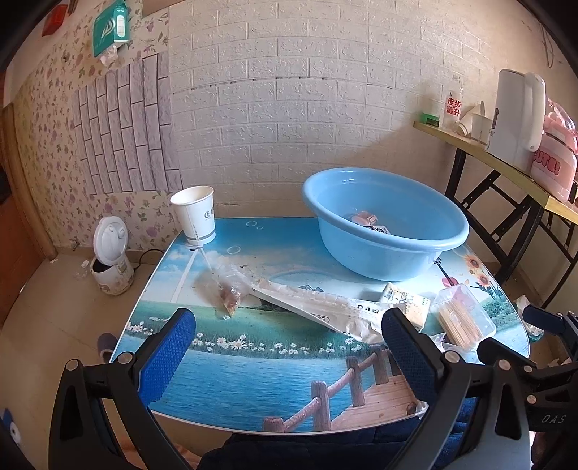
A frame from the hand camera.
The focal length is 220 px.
1. By how much does the camera's distance to the surface at 124,232 exceed its distance to the surface at 165,123?
6.8 inches behind.
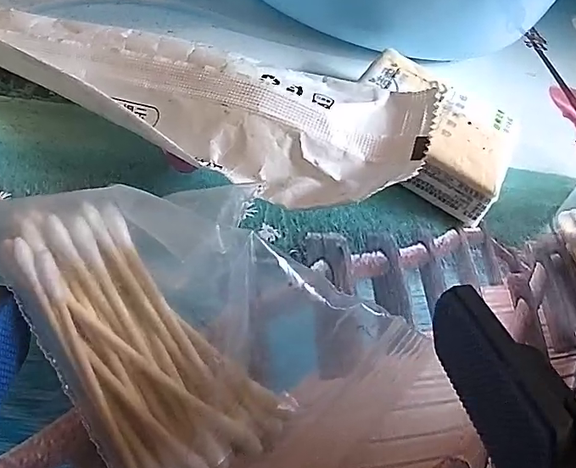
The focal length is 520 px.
2. By how much does the camera's distance to the surface at 533,275 exceed its distance to the surface at 283,431?
1.8 inches behind.
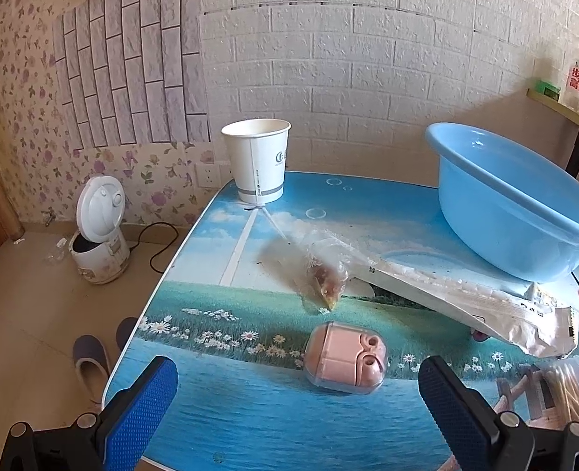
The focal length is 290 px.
3. By how much does the camera's distance to the surface at 368,227 exceed its distance to the surface at 238,269?
1.8 inches behind.
